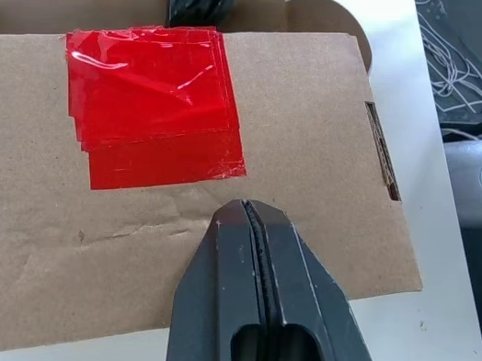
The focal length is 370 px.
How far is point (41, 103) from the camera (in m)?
0.10
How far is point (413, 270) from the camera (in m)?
0.11
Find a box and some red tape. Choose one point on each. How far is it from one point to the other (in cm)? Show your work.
Box: pixel (40, 259), depth ~ 9.1 cm
Red tape: pixel (153, 104), depth ~ 10.6 cm
Gap across the image ~ 4.9 cm
Depth gap = 10.6 - 9.1 = 1.5 cm
Distance = sqrt(gap across the image**2 + depth gap**2) = sqrt(4.9**2 + 1.5**2) = 5.1 cm
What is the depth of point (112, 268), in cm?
9.1
